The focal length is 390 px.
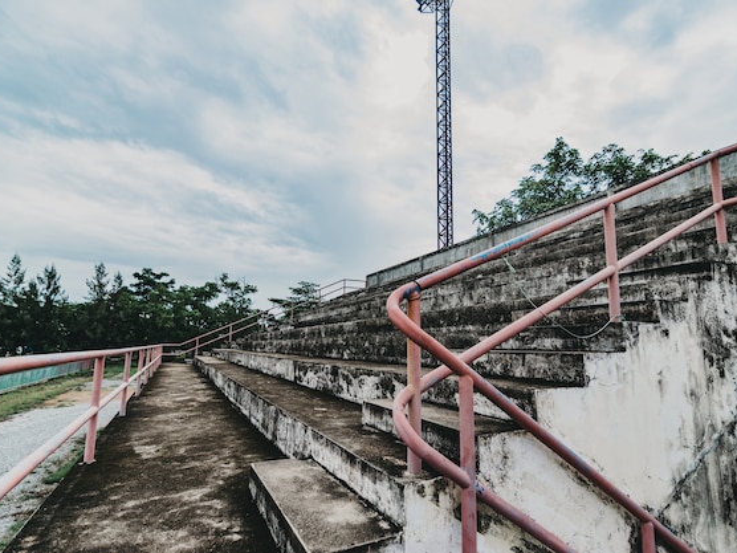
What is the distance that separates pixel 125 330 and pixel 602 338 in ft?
122

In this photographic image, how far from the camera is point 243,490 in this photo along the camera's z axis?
2.35 meters

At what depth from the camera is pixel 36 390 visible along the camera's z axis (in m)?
12.9

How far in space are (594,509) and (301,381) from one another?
3212mm

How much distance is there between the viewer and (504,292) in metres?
3.70

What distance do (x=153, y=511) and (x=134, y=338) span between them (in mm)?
34685

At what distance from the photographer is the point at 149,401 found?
5445 millimetres

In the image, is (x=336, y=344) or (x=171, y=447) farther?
(x=336, y=344)

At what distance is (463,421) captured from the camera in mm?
1301

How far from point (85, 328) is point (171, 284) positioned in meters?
8.71

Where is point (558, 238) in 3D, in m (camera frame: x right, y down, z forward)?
(2.74, -0.55, 5.50)

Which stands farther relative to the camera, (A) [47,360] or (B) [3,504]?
(B) [3,504]

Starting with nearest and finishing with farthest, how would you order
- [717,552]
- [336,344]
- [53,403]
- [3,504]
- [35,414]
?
[717,552] → [3,504] → [336,344] → [35,414] → [53,403]

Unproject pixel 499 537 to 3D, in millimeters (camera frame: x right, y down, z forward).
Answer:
(511, 1021, 1496)

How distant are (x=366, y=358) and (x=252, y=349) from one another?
25.6 ft

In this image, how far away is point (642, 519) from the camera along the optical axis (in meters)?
1.68

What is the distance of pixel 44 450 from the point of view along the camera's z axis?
1.70 m

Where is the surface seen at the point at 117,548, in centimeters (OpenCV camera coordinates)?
(-109, 118, 170)

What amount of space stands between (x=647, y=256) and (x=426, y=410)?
7.74 feet

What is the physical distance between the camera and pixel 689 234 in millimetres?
2989

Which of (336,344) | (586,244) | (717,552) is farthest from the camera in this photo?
(336,344)

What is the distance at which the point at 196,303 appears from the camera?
33.3 metres

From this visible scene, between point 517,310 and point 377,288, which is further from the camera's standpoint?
point 377,288
